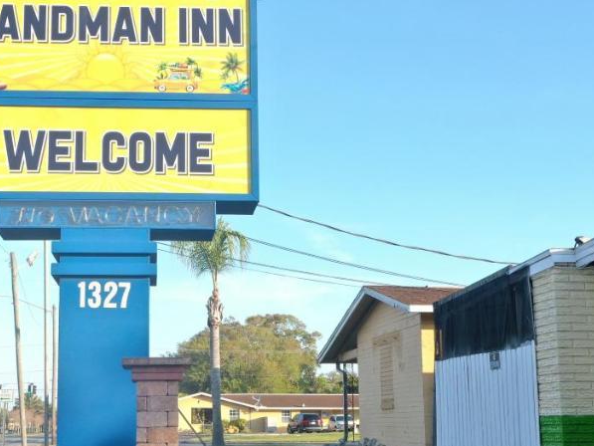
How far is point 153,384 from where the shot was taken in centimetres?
774

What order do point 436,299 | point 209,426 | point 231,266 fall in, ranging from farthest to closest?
point 209,426, point 231,266, point 436,299

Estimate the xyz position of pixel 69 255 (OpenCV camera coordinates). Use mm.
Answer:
(-2385, 335, 9260)

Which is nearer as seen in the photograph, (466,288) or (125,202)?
(125,202)

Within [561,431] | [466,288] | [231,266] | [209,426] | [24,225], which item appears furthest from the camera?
[209,426]

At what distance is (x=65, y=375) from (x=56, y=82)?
3.11m

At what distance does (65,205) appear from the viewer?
9.31m

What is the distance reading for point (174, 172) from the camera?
372 inches

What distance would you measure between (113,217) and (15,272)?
29.3 metres

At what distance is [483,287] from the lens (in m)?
18.9

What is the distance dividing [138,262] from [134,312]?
0.53 meters

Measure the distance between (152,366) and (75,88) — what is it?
11.2 feet

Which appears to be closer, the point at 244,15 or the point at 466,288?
the point at 244,15

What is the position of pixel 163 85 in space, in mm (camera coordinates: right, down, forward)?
(-1436, -1477, 9656)

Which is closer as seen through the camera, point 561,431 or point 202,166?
point 202,166

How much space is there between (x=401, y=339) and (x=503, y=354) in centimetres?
756

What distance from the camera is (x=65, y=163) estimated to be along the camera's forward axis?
932 cm

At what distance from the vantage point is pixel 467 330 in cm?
1997

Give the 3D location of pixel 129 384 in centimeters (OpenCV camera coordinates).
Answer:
(-171, 165, 905)

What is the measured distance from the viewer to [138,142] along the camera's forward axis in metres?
9.47

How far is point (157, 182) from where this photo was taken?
940 cm

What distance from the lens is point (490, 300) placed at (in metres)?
18.6

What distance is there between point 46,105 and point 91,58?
2.38 ft
